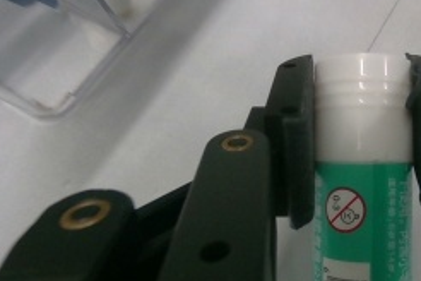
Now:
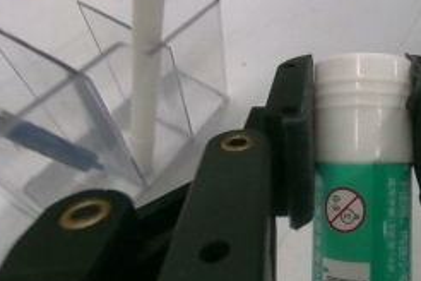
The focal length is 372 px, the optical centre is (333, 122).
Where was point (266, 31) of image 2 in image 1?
out of view
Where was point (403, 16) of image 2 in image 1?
out of view
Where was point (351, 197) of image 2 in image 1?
moved
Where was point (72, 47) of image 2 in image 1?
out of view
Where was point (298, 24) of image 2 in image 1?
out of view
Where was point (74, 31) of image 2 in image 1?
out of view
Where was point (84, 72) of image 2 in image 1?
out of view
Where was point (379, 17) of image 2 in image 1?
out of view
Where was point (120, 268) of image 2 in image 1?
on the gripper
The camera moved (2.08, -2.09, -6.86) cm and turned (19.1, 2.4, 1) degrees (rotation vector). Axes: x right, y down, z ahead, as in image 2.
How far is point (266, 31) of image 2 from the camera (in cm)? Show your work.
Same point in image 1: out of view, so can't triangulate
Depth ≈ 31.5 cm
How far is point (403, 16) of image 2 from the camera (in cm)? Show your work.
Same point in image 1: out of view, so can't triangulate
Depth ≈ 35.9 cm
